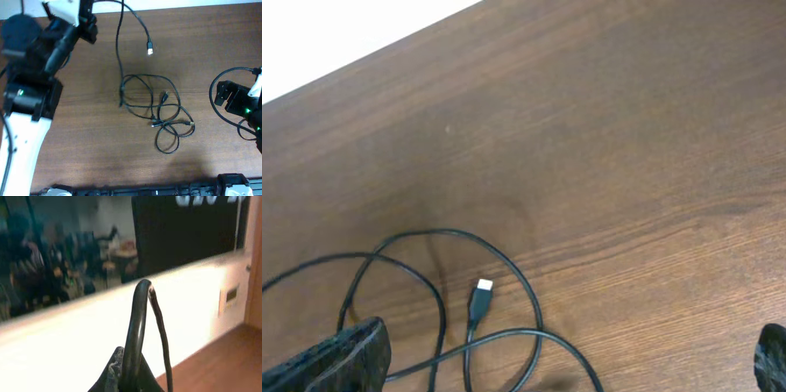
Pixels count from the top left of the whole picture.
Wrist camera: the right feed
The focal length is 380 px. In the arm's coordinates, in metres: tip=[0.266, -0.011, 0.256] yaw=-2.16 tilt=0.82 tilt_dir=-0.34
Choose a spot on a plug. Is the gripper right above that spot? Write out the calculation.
Plug: at (482, 295)
Where the gripper would land: (654, 349)
Gap right in the image ~ -0.172 m
Gap up in the image ~ 0.052 m
Image right, in the arm's axes = (cos(yaw), sin(yaw)) = (cos(-2.16), sin(-2.16)) = (-0.556, -0.831)
Image up, in the arm's axes = (-sin(yaw), cos(yaw)) = (0.831, -0.556)
Move = gap right * image right + gap up * image up = -0.172 * (-0.556, -0.831) + 0.052 * (0.831, -0.556) = (0.139, 0.114) m
Target = tip + move = (0.266, -0.011) + (0.139, 0.114) = (0.405, 0.103) m
Length of the move = sqrt(0.139**2 + 0.114**2) = 0.180 m
Lined up (within 0.02 m)? 0.180 >= 0.02, so no
